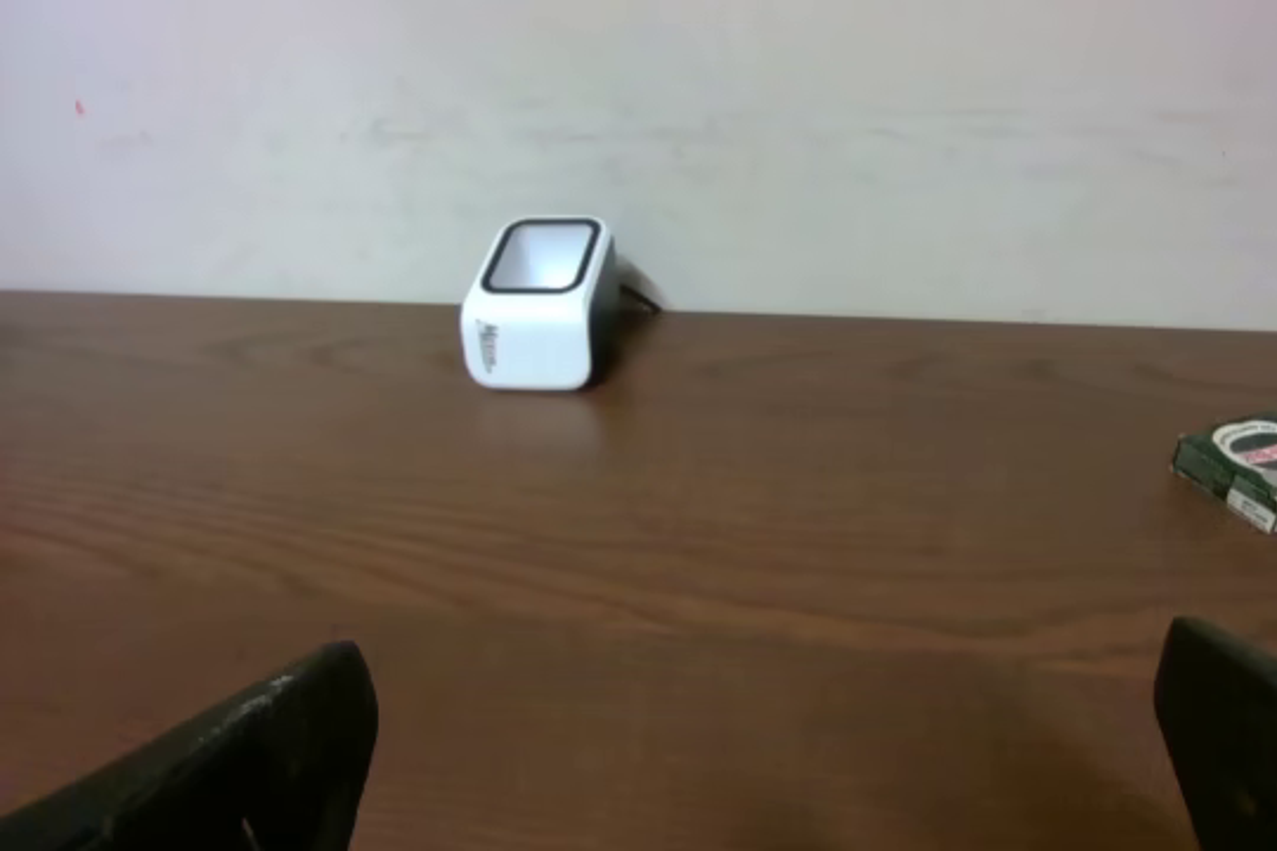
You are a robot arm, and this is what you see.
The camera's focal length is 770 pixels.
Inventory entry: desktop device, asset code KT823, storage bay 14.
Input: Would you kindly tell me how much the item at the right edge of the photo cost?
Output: I'm sorry, but I can't tell its price from the photo.
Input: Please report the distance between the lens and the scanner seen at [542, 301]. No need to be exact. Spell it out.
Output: forty-nine centimetres
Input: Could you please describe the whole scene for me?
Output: A brown wood-grain surface stretches back to a pale, slightly marked wall. A white device with a dark-rimmed square window stands near the wall, and a small dark green pack with a round label is partly in view at the right edge. Two dark gripper fingers reach in from the lower corners.
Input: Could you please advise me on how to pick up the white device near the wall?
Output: Please grip it gently by its sides, keeping off the window on top and taking care not to tug the cable behind it.
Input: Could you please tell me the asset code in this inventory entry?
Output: The asset code is KT823.
